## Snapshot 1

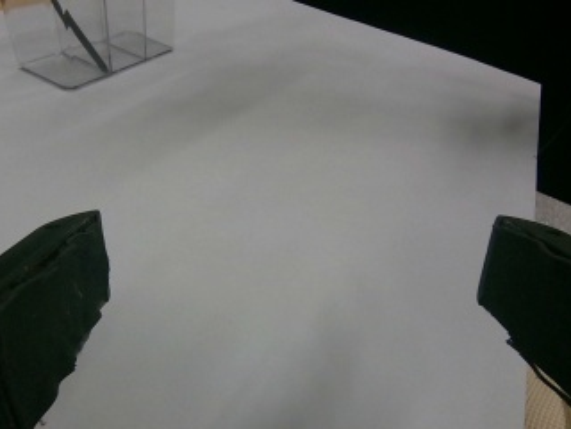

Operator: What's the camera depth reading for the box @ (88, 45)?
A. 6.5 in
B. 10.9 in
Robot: B.
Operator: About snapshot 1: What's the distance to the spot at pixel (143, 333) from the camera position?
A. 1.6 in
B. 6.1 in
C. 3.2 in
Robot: B.
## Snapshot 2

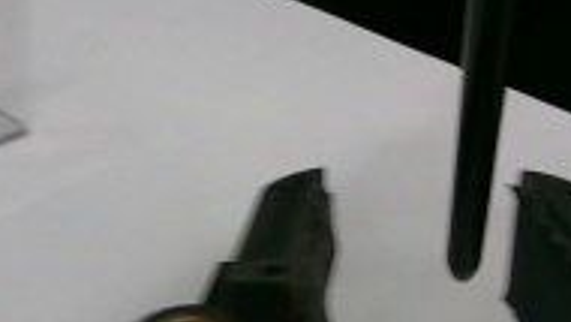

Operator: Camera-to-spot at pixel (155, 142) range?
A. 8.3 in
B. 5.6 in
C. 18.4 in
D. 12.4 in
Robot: D.
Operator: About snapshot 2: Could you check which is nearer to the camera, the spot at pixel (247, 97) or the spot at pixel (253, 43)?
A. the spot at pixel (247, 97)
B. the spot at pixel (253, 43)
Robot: A.
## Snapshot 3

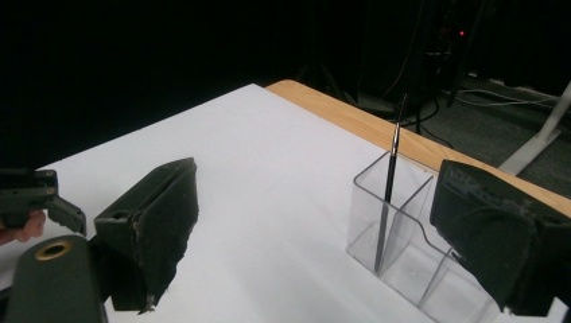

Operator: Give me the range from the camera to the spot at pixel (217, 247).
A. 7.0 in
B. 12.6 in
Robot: B.
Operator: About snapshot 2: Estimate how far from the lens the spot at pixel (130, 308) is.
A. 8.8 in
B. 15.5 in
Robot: A.
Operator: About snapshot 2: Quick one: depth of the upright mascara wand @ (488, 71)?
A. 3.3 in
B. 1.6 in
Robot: A.
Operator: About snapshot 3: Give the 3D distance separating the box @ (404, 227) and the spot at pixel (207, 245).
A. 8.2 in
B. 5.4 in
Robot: A.
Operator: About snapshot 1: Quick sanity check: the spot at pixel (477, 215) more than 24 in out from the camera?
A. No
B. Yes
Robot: A.
